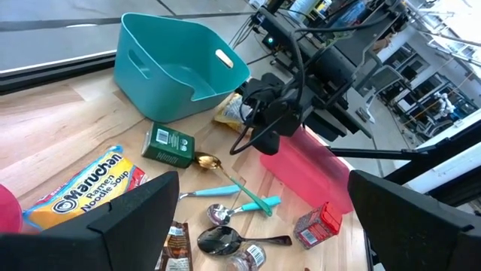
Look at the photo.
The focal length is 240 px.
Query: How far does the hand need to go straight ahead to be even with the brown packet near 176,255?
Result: about 14.3 cm
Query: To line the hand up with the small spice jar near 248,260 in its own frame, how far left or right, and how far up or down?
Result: left 0.3 cm; down 22.9 cm
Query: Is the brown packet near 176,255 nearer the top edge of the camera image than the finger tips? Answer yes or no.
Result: no
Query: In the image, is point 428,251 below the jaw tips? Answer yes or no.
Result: yes
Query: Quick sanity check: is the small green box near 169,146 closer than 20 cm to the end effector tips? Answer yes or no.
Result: no
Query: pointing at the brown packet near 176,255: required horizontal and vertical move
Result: left 9.6 cm; down 19.1 cm
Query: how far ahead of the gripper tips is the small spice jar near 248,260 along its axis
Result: about 17.1 cm
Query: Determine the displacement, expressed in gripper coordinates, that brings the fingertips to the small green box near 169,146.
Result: left 13.4 cm; down 9.7 cm; forward 28.0 cm
